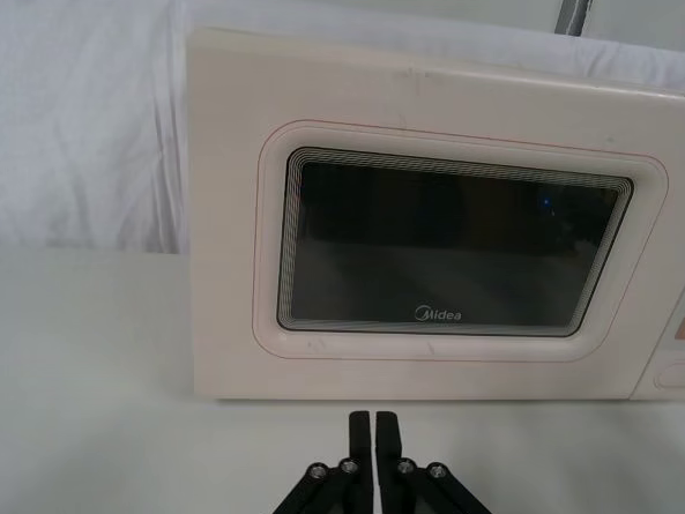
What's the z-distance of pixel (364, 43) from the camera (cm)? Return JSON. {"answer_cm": 55.0}
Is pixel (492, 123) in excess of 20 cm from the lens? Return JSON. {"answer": true}
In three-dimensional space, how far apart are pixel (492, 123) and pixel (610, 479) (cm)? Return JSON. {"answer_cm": 25.6}
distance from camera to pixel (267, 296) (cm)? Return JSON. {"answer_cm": 29.1}
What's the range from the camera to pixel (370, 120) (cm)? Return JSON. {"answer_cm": 24.9}
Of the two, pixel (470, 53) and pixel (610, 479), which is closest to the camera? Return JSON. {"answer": "pixel (610, 479)"}
